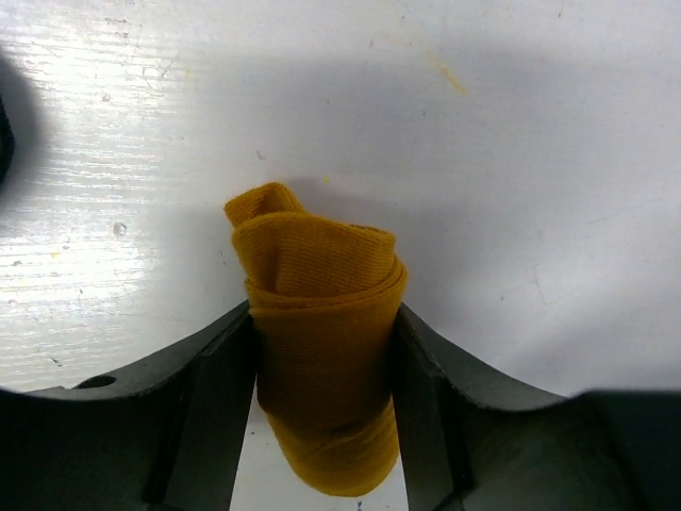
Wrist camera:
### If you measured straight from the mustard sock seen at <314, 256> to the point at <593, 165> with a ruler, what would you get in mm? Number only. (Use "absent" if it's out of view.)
125

